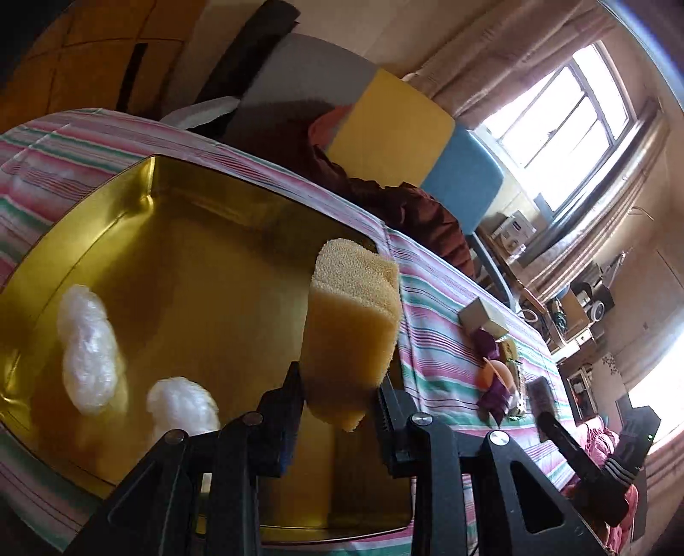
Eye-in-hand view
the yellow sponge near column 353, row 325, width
3.2 centimeters
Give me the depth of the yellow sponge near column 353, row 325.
8.3 centimeters
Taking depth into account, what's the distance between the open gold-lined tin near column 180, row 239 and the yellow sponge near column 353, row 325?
21.6 centimeters
